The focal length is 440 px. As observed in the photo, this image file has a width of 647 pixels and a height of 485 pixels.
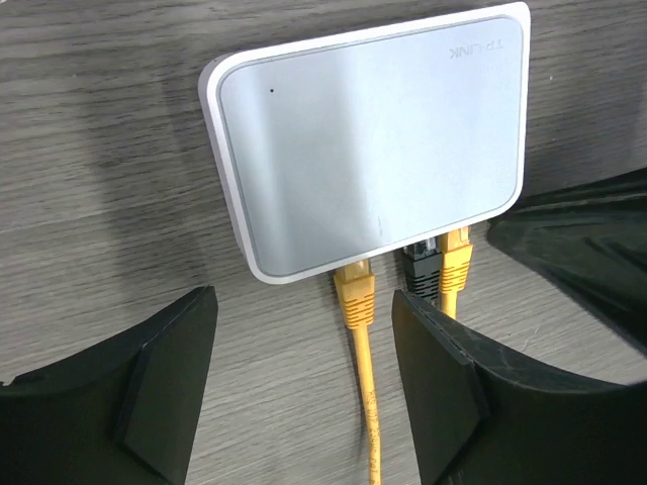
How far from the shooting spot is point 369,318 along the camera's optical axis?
6.64 inches

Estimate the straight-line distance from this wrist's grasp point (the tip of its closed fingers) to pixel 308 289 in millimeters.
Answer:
22

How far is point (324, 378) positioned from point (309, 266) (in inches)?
2.85

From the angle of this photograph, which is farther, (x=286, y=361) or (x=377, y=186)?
(x=286, y=361)

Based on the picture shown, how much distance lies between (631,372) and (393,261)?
210 mm

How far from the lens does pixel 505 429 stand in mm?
66

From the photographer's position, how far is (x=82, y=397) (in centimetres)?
6.2

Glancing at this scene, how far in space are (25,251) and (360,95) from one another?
11.1cm

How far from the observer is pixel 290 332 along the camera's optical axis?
175 mm

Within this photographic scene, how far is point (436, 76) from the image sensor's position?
0.433ft

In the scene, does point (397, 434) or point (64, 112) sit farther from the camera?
point (397, 434)

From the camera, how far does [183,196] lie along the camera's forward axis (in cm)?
14.0

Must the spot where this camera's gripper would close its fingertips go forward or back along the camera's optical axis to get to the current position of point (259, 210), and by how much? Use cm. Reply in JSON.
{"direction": "back", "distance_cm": 2.2}

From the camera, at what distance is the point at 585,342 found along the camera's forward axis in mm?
251

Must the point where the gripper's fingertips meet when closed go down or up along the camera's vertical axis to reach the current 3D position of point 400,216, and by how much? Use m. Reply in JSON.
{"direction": "up", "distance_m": 0.027}

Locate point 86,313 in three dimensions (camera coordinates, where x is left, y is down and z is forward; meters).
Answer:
(0.079, 0.024, 0.143)

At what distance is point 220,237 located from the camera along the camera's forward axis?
0.492 ft

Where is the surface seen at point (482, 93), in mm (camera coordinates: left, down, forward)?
(-51, -48, 140)

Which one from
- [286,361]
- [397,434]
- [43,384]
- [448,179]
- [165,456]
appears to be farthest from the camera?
[397,434]

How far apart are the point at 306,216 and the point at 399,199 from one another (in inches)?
1.26

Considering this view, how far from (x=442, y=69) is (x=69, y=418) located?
0.127 meters

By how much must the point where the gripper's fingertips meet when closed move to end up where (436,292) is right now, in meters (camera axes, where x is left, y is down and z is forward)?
(-0.054, 0.002, 0.030)

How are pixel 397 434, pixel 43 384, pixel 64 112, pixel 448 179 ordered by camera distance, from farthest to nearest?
pixel 397 434 → pixel 448 179 → pixel 64 112 → pixel 43 384

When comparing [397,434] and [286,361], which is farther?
[397,434]

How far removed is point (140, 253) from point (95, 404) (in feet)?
0.271

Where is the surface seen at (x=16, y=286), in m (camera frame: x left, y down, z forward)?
(0.095, 0.014, 0.132)

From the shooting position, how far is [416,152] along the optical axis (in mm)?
139
